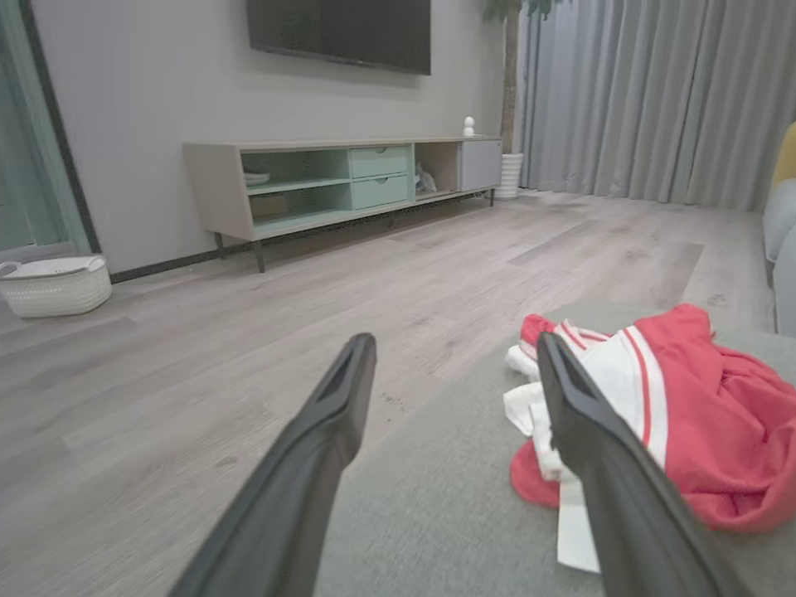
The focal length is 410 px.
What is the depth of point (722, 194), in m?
3.147
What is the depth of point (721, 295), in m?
1.503
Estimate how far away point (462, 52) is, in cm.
288.2
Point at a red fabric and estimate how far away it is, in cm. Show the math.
Position in the image: (538, 490)
Edge pixels: (516, 453), (550, 507)
Size in pixels = sqrt((550 - 516)^2 + (507 - 453)^2) = 64 px
True size: about 3.9 cm
Depth = focal length * true size / size in pixels = 410 * 3.9 / 64 = 25.0 cm
